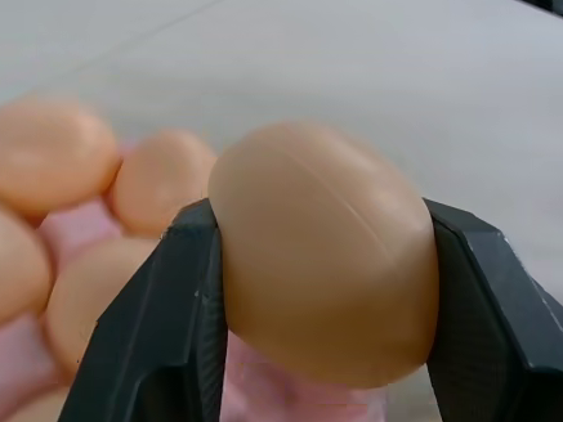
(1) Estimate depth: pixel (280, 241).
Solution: ~8.0 centimeters
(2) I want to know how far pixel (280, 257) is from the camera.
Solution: ~7.9 centimeters
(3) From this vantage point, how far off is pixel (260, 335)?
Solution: ~8.4 centimeters
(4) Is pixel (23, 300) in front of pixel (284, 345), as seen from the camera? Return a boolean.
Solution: false
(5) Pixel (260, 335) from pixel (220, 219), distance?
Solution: ~2.0 centimeters
